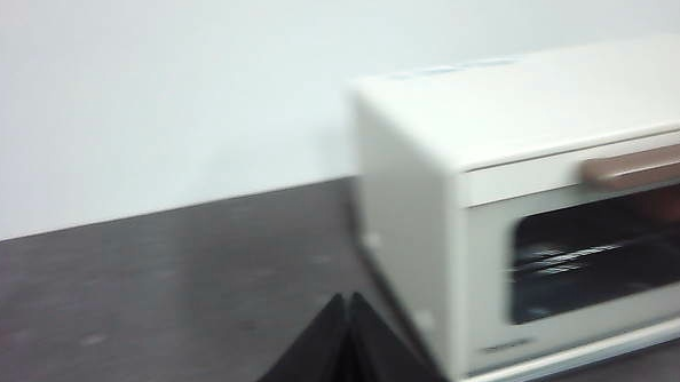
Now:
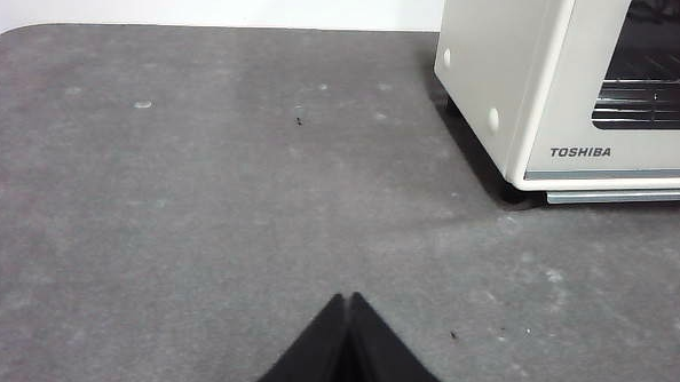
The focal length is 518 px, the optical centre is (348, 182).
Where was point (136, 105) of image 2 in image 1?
[86, 342]
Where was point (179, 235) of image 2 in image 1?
out of view
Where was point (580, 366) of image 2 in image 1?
out of view
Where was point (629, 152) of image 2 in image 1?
[543, 336]
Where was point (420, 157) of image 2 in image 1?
hidden
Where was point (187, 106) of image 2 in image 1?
[137, 332]
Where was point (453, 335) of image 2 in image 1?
out of view
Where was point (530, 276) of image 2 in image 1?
out of view
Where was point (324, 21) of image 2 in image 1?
[255, 186]
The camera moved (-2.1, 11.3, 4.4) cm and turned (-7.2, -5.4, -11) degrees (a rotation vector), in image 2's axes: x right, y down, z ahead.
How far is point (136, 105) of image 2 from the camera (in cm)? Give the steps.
Match in image 1: (86, 342)
Lens distortion: small
Without the rotation = (86, 342) rotated by (7.2, 5.4, 11) degrees = (132, 224)
Parallax in y = 224 − 105 = 119 px
Pixels from centre = 224 − 182 = 42 px
Depth = (focal length × move down − pixels from centre × move ahead) / parallax = (518 × 11.3 − 42 × 4.4) / 119 = (5853.4 − 184.8) / 119 = 5668.6 / 119 = 47.6 cm
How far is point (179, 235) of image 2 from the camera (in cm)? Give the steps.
Match in image 1: out of view, so can't triangulate
Estimated depth ≈ 33.0 cm
